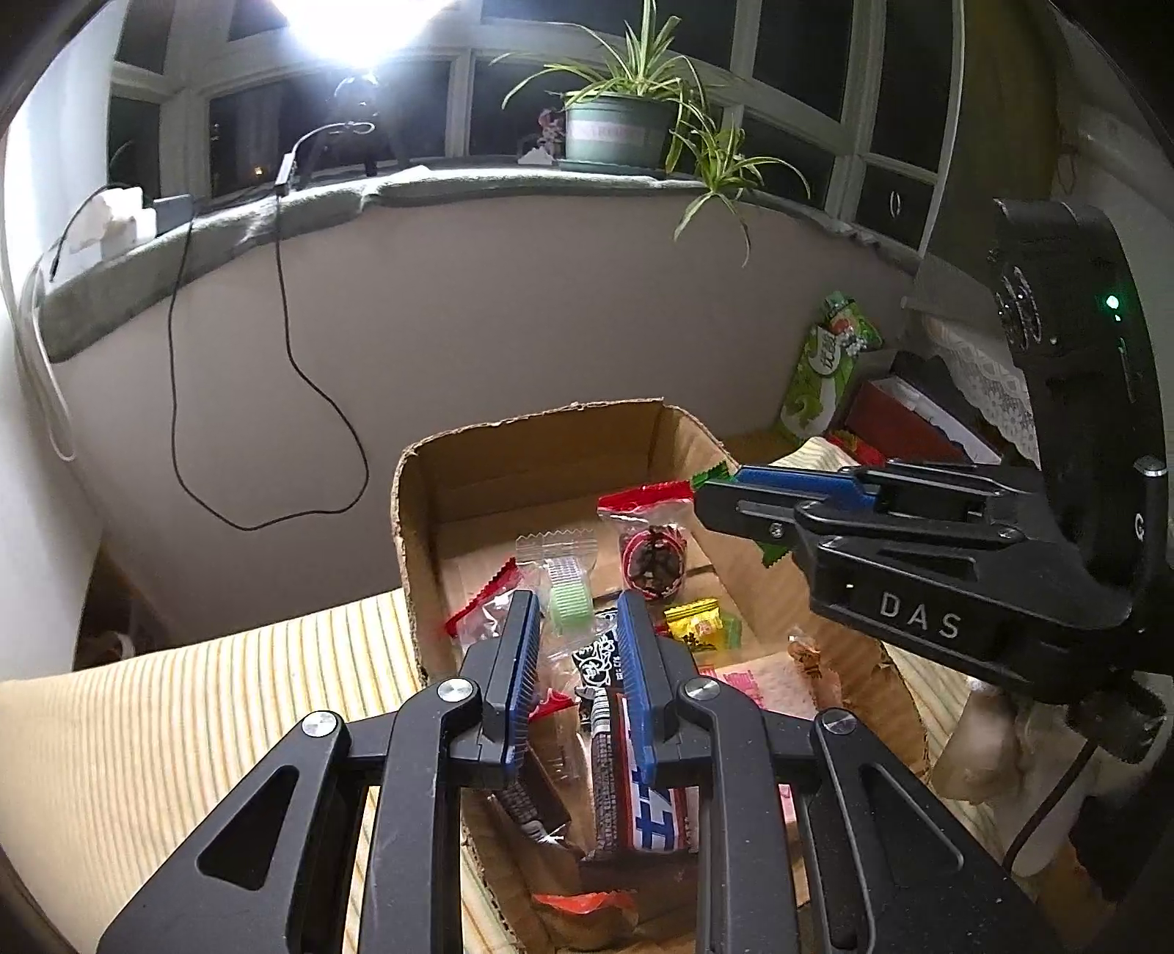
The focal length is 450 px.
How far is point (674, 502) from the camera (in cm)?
22.9
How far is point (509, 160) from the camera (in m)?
0.857
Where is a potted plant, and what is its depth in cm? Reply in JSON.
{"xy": [621, 117], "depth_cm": 40.8}
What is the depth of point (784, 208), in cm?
53.6
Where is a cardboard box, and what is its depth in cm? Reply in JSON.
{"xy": [470, 488], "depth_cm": 26.3}
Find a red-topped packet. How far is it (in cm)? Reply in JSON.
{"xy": [650, 514], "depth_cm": 22.5}
